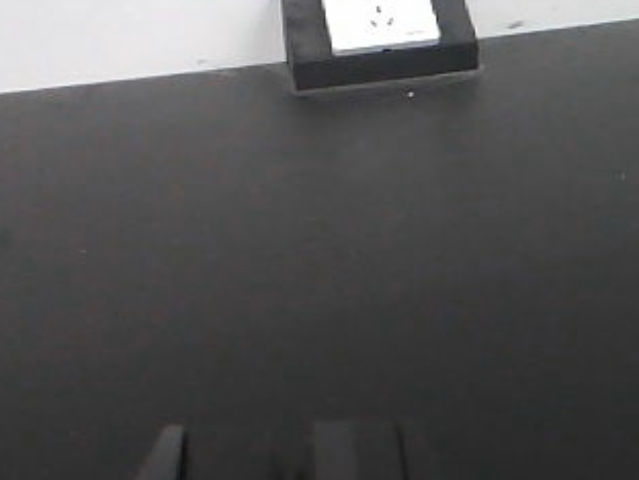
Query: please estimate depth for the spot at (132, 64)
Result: 856mm
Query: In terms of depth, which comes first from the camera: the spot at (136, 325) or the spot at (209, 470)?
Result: the spot at (209, 470)
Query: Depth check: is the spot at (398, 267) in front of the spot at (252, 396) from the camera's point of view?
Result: no
